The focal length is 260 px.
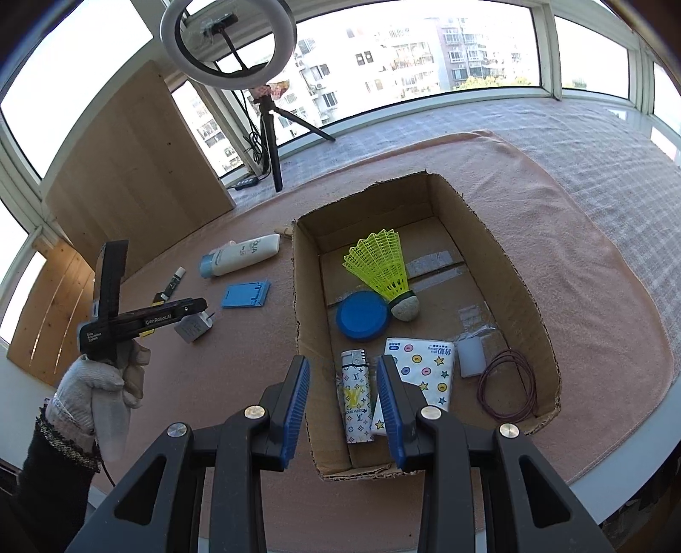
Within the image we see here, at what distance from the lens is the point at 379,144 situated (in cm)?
46.1

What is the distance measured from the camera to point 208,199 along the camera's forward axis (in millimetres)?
488

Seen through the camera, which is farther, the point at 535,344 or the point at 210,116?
the point at 210,116

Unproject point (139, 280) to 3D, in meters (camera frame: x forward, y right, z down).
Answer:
(0.541, -0.534, -0.039)

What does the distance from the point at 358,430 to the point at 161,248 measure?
0.634 m

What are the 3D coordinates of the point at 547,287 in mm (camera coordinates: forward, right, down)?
(205, 207, -8)

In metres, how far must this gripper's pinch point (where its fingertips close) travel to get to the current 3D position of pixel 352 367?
0.095

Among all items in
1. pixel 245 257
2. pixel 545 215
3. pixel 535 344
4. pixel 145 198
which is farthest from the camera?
pixel 145 198

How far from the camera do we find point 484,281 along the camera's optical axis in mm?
217

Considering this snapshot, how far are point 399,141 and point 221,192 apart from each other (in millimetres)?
382

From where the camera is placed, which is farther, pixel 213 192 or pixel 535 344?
pixel 213 192

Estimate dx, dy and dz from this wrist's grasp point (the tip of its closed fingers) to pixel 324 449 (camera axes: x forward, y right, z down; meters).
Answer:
(0.030, -0.013, 0.070)

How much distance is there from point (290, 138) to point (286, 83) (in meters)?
0.198

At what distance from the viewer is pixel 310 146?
557 mm

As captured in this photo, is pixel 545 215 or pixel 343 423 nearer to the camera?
pixel 343 423

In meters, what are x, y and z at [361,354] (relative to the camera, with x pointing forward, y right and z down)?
(0.224, 0.017, 0.052)

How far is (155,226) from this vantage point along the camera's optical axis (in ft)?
1.652

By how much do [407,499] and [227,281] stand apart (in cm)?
36.5

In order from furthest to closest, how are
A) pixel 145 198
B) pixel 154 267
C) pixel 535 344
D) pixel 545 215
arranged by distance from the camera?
pixel 154 267 > pixel 145 198 > pixel 545 215 > pixel 535 344

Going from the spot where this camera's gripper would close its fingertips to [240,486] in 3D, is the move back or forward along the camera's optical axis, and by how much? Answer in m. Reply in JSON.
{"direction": "back", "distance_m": 0.081}

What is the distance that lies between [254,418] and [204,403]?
26.2cm

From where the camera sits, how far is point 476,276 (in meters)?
0.232

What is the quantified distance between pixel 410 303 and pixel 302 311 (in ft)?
0.308

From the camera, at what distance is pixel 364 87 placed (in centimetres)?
48.5

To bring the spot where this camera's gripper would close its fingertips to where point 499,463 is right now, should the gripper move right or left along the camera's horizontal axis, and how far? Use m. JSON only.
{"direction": "right", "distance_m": 0.044}

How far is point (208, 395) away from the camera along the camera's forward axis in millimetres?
277

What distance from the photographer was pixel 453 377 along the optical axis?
19.5 cm
